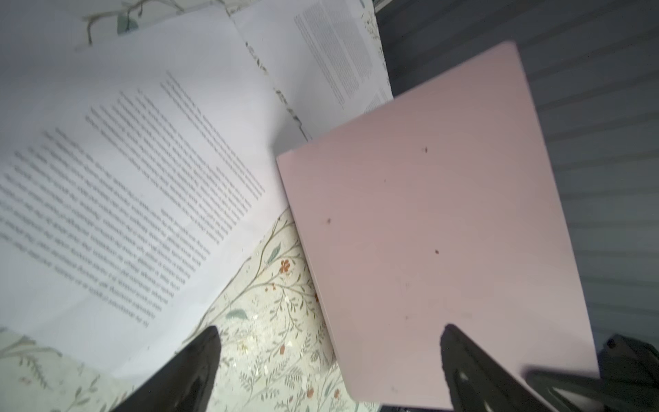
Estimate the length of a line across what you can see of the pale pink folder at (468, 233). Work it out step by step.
Physical span ~ 23.7 cm
Endpoints: (313, 279), (561, 206)
Apparent span = sqrt((561 - 313)**2 + (279 - 206)**2) = 259 px
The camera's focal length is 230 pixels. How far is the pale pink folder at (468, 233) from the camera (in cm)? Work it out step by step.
Distance = focal length * physical span / apparent span = 230 * 23.7 / 259 = 21.0 cm
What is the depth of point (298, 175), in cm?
26.6
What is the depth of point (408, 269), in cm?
22.3
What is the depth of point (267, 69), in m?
0.30
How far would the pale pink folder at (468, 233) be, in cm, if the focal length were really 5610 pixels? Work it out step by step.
Distance = focal length * physical span / apparent span = 5610 * 23.7 / 259 = 513.3 cm
